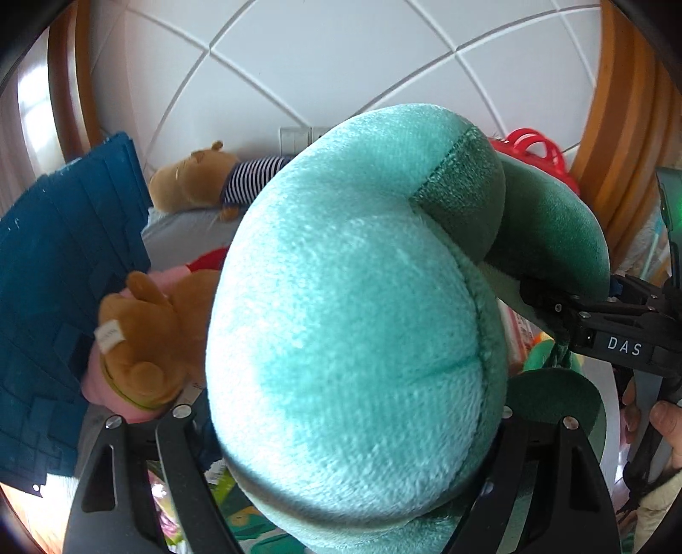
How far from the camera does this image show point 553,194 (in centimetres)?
11.7

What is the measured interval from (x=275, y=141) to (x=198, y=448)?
0.697 meters

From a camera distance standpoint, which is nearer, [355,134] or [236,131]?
[355,134]

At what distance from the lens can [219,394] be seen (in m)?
0.066

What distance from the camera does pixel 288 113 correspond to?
540 millimetres

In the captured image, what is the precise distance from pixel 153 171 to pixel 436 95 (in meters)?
0.855

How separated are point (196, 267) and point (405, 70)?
609 mm

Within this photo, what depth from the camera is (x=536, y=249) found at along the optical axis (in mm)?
128

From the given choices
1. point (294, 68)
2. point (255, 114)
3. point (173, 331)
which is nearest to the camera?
point (173, 331)

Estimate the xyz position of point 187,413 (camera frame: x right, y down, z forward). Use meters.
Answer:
(-0.057, 0.047, 0.077)

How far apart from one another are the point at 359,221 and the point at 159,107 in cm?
82.7

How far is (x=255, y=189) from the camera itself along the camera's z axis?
21.23 inches

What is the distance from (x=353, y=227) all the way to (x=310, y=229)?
0.010 metres

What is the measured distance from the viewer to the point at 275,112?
1.758 ft

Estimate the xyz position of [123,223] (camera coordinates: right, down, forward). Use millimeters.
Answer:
(-367, -106, 321)

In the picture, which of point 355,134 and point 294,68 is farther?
point 294,68

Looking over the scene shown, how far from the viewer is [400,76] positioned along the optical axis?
1.496 feet

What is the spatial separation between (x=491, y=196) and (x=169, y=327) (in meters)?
0.234

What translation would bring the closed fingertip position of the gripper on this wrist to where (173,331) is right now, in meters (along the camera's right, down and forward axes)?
(-0.139, 0.002, 0.055)

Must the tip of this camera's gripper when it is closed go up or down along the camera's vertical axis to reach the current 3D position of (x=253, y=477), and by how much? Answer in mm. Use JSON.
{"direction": "down", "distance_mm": 21}

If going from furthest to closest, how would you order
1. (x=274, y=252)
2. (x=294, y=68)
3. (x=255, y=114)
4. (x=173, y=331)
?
(x=255, y=114) > (x=294, y=68) > (x=173, y=331) > (x=274, y=252)

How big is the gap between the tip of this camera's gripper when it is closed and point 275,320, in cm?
7.9

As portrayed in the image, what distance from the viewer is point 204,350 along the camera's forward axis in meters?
0.206

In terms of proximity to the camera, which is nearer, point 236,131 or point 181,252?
point 181,252

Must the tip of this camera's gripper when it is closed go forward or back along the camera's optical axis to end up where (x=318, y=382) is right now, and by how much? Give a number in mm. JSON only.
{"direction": "back", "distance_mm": 78}

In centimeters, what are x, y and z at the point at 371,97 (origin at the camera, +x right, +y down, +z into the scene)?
(7.2, -45.2, 50.5)

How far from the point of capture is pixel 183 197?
542 millimetres
